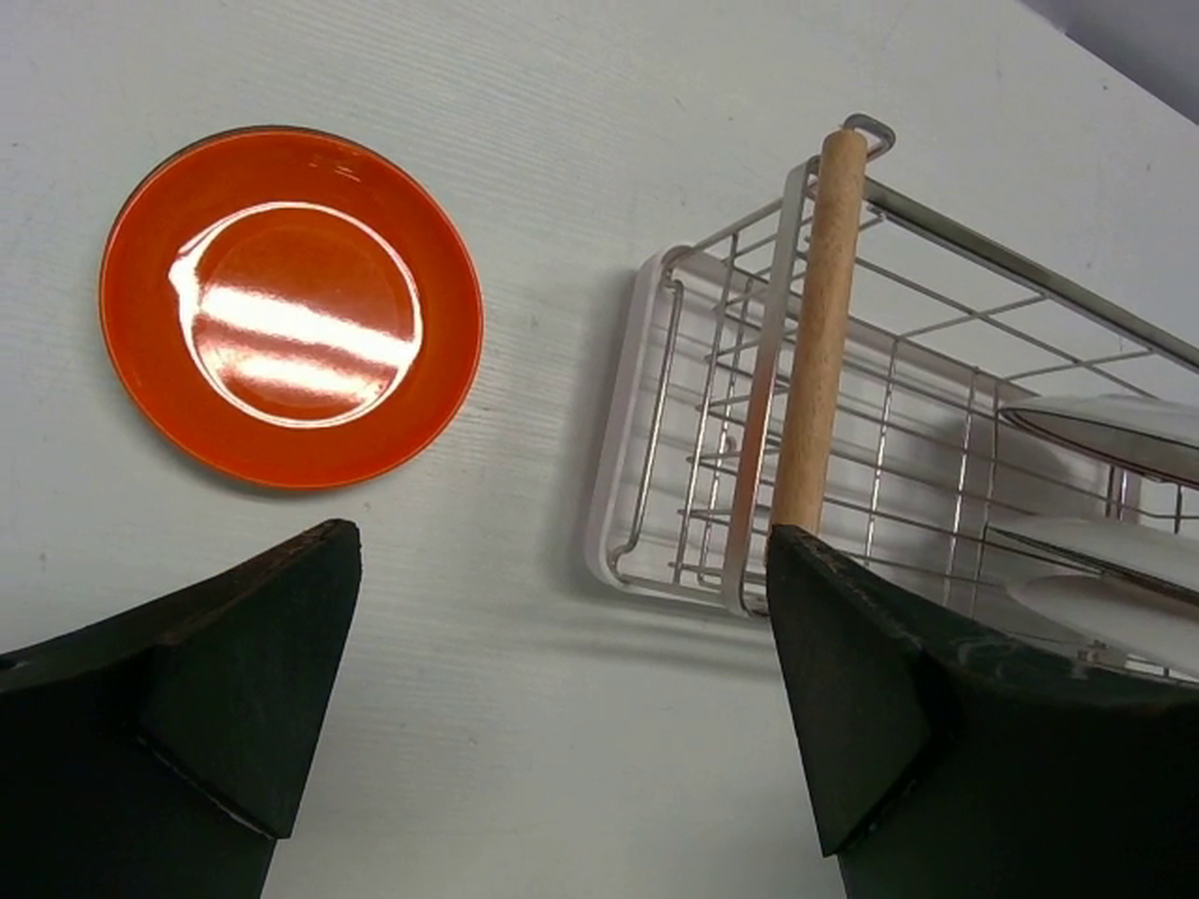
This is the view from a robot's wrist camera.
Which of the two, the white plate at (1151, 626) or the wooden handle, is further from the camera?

The white plate

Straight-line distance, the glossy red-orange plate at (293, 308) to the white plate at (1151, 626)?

Around 0.417 m

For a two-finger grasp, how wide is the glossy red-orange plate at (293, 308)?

Around 0.152 m

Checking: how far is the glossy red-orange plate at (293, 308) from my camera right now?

Around 0.324 m

